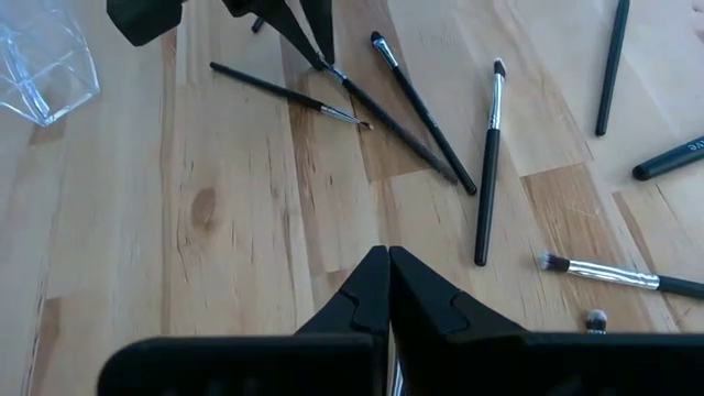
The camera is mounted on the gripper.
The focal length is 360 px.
From the end effector fingertips to the dark handle at (367, 102) it is fifteen centimetres.
The thin makeup brush at (279, 91) lies at roughly twenty-five centimetres from the camera.
In the tool frame, the up-or-down offset from the tool line to the thin makeup brush at (279, 91) is four centimetres up.
Relative to my fingers, the thin makeup brush at (279, 91) is on my left.
